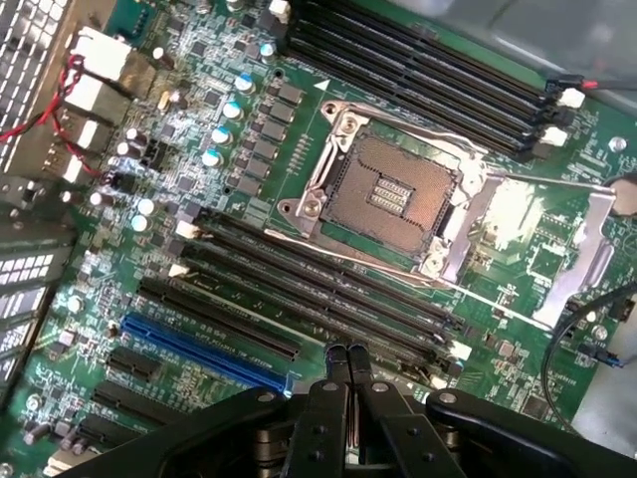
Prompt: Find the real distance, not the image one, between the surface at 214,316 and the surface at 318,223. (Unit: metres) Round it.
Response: 0.07 metres

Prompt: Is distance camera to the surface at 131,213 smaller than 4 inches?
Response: no

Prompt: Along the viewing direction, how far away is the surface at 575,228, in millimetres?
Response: 207 millimetres

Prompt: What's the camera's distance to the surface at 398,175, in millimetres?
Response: 203 millimetres

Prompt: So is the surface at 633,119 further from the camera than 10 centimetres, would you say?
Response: yes

